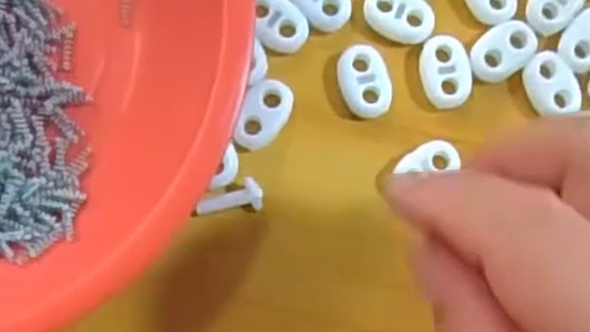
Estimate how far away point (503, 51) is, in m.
0.252
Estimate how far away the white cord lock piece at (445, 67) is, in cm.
25.4
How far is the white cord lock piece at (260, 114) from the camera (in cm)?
24.9
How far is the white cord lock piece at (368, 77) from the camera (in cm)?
25.0
